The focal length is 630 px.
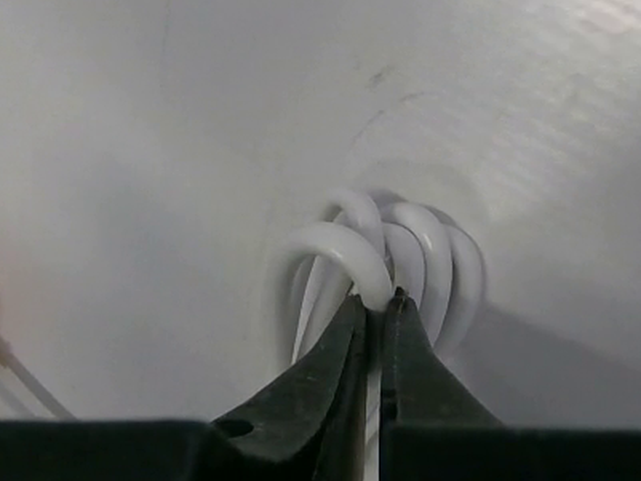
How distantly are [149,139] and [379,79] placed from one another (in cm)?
8.1

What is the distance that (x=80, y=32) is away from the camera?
20.8 cm

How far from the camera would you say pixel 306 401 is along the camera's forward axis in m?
0.086

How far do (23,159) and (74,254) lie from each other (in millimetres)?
39

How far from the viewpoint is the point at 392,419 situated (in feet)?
0.258

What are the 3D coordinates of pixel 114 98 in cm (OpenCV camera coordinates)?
(-6.4, -4.5, 20.6)

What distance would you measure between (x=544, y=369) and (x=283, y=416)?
3.66 inches

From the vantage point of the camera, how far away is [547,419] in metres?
0.152

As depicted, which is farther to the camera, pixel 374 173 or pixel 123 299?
pixel 123 299

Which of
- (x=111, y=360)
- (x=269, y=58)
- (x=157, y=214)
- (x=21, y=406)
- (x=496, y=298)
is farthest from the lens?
(x=21, y=406)

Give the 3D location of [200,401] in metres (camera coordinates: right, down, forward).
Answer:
(-0.039, 0.053, 0.213)

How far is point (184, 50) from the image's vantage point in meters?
0.188

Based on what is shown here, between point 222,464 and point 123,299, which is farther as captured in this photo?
point 123,299

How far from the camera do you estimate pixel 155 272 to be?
0.694 feet

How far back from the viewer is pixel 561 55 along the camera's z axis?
0.442 ft

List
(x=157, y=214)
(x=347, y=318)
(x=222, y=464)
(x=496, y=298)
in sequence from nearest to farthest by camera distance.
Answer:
1. (x=222, y=464)
2. (x=347, y=318)
3. (x=496, y=298)
4. (x=157, y=214)

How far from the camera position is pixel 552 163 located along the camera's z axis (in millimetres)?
140

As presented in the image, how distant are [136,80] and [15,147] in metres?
0.064

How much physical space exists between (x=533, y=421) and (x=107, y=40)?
6.63 inches

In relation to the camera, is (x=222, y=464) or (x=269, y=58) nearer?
(x=222, y=464)

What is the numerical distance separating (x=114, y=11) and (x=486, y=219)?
0.131m

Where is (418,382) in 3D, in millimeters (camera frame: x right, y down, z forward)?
(14, 21, 91)

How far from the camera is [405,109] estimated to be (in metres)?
0.157
